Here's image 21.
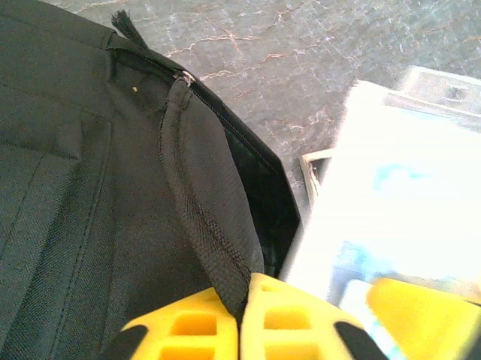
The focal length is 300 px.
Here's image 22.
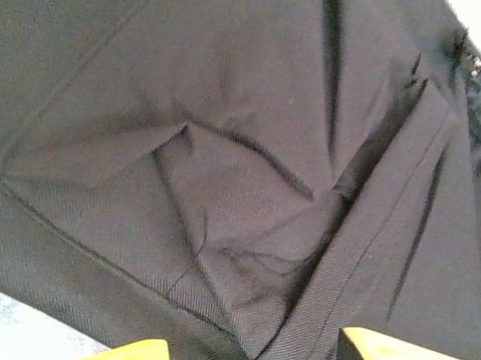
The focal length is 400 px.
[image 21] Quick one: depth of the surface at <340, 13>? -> The surface at <340, 13> sits about 369 mm away.
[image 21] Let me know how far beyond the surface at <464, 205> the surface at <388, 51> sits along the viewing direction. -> About 246 mm further away.
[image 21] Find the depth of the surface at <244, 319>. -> It's roughly 65 mm from the lens.
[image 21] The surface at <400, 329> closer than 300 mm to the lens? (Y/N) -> Y
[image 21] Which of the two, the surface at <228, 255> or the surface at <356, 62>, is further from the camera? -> It would be the surface at <356, 62>.
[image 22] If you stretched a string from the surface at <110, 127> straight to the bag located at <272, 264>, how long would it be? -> approx 96 mm
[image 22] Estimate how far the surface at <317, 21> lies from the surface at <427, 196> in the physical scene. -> Looks like 152 mm.
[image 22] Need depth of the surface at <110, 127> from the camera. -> Roughly 148 mm from the viewpoint.
